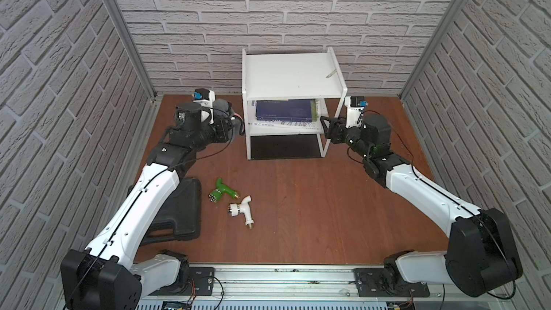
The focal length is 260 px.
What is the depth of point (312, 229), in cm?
85.6
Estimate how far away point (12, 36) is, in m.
0.561
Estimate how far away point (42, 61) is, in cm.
64.3
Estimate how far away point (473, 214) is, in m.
0.453
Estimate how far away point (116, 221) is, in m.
0.436
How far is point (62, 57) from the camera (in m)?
0.705
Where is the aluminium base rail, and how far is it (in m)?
(271, 285), 0.761 m
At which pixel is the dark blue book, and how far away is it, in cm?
(287, 111), 89.6 cm
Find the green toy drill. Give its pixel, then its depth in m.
(221, 188), 0.923 m
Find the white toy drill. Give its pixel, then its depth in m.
(244, 207), 0.871 m
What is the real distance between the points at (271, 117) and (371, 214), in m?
0.470
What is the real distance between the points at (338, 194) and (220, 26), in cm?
75.3
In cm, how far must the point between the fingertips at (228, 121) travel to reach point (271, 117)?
15.8
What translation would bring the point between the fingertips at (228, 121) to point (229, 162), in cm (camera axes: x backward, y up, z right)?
-21.6, -15.7, -2.5
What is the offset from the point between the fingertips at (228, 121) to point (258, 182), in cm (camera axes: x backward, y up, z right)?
-17.1, -22.3, 8.3
